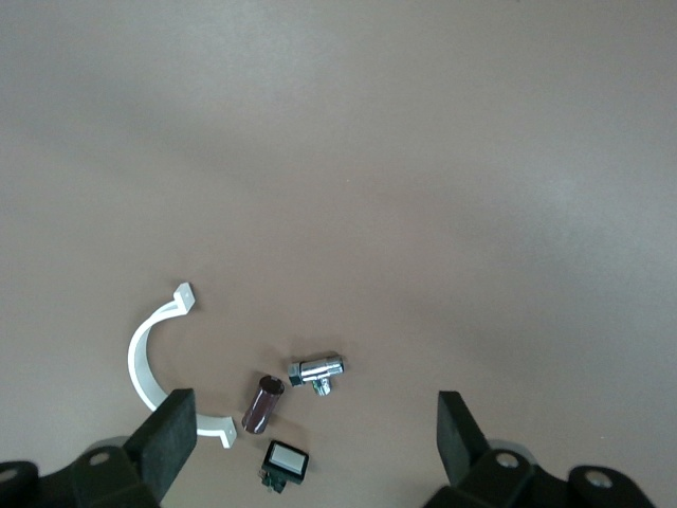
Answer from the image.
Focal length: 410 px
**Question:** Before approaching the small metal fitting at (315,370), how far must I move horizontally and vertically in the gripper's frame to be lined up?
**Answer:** left: 0.018m; down: 0.081m

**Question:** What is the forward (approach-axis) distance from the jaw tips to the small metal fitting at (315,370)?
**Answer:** 0.267m

